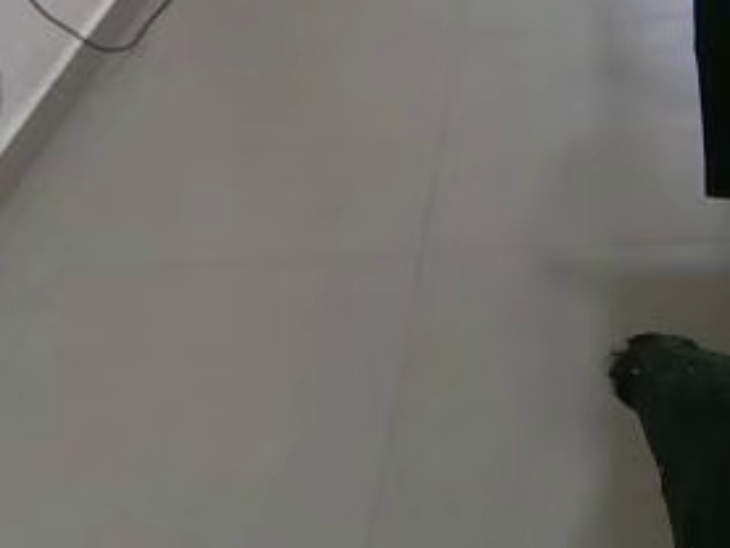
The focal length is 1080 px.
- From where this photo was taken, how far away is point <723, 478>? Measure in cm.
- 9.1 centimeters
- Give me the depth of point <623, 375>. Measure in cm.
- 11.9 centimeters
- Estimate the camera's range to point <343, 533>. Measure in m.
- 1.042 meters
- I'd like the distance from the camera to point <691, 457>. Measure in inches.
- 3.8 inches
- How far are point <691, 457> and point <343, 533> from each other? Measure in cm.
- 97.5 centimeters
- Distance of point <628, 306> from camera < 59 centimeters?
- nope
